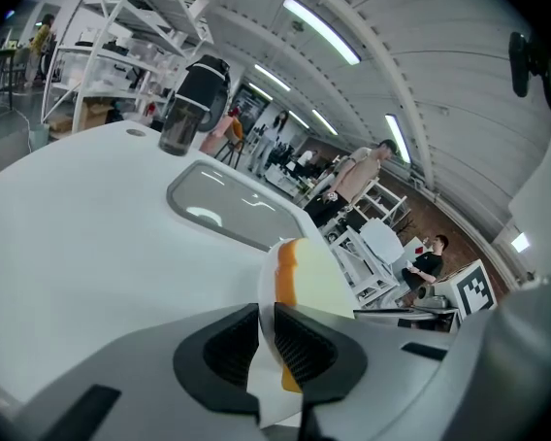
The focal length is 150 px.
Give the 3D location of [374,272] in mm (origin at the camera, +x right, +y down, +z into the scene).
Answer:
(785, 397, 999)

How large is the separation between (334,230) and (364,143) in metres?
2.981

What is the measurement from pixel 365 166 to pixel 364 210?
2.448 meters

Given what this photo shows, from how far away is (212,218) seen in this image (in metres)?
0.244

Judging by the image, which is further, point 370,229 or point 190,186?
point 370,229

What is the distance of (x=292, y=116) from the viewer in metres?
4.923

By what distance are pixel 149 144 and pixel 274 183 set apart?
363.9 centimetres

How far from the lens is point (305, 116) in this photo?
5039 millimetres

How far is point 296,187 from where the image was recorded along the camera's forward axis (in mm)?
4012

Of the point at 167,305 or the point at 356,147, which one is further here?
the point at 356,147

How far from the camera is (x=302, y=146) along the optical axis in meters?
5.496

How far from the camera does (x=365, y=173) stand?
5.412ft

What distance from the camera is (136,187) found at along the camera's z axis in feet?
0.578

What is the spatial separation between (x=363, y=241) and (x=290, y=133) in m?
5.284

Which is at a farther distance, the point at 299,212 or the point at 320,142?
the point at 320,142

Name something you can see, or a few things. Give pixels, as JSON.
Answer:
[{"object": "bread", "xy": [316, 276]}]

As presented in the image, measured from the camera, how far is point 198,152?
0.424 m

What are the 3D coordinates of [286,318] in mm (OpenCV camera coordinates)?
(8, 61, 82)
